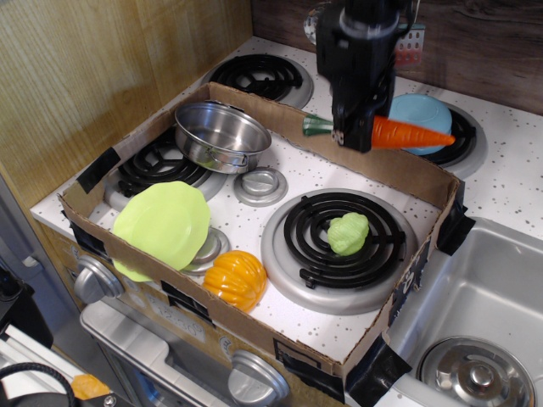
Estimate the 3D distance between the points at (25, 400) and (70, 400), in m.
0.024
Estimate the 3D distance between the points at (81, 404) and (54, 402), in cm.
1.5
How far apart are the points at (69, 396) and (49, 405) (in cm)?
1.0
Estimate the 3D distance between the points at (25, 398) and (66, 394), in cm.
2.2
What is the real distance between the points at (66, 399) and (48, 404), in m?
0.009
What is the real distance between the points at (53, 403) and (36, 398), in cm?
1.0
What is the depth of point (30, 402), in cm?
27.1
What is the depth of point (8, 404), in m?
0.271
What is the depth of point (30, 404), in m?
0.271
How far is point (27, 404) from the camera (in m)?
0.270
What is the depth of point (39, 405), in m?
0.270
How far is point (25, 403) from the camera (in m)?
0.271
